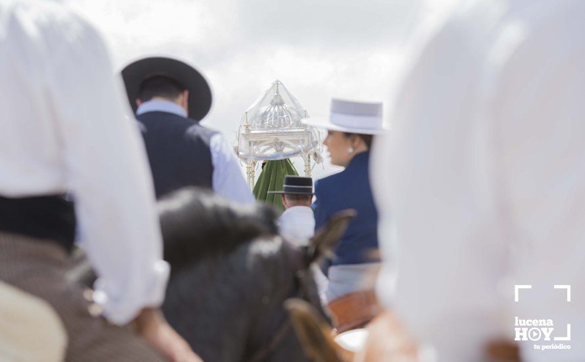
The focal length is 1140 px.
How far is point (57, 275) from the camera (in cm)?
289.0
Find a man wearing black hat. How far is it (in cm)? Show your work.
Pixel: (181, 129)
Endpoints: (141, 60), (231, 199)
Apparent size = √((231 − 141)² + (199 − 60)²) = 166 px
Actual size ≈ 70.8 cm
Depth = focal length × actual size / apparent size = 1140 × 70.8 / 166 = 486.2 cm
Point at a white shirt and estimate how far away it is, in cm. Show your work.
Pixel: (219, 157)
Endpoints: (157, 99), (254, 202)
Apparent size = √((254 − 157)² + (202 − 99)²) = 141 px
Actual size ≈ 60.4 cm
Depth = focal length × actual size / apparent size = 1140 × 60.4 / 141 = 488.3 cm
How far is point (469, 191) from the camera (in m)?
2.437
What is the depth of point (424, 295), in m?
2.451
